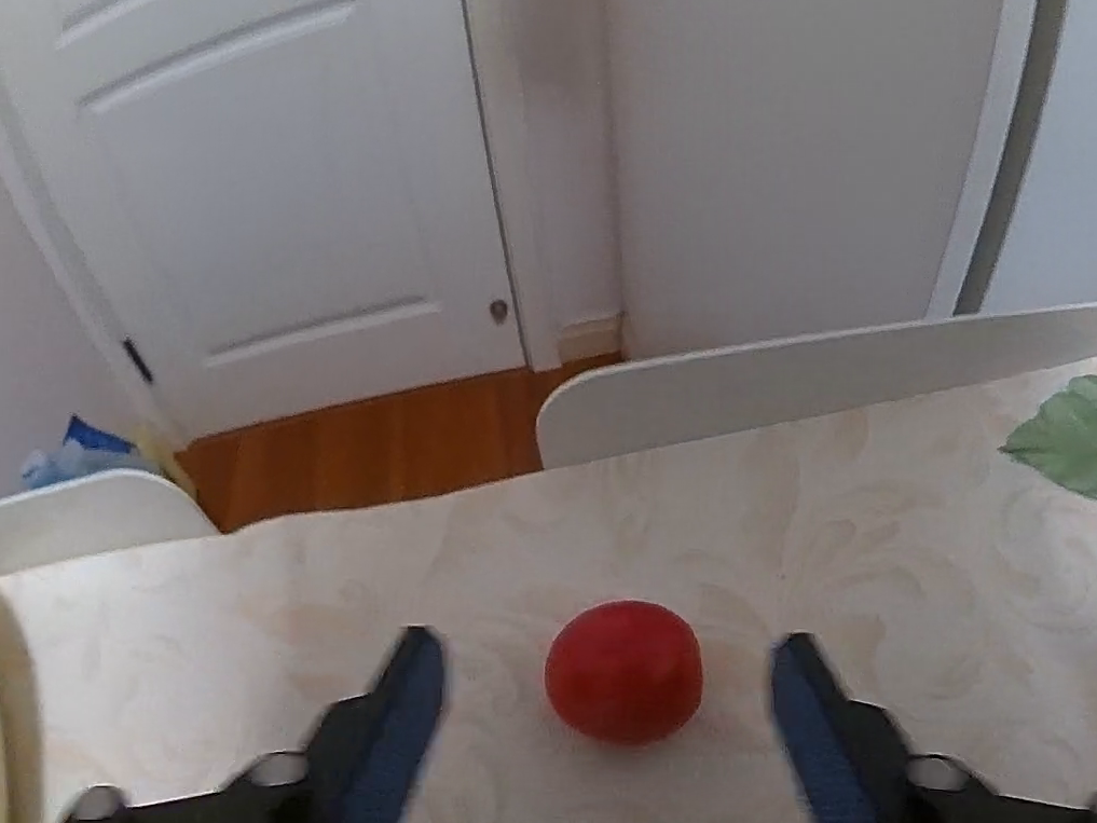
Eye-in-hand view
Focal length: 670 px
Width-wise, the red tomato at x=624, y=676 comes in at 3.2 centimeters.
The distance from the camera to the red tomato at x=624, y=676 is 12.6 centimeters.
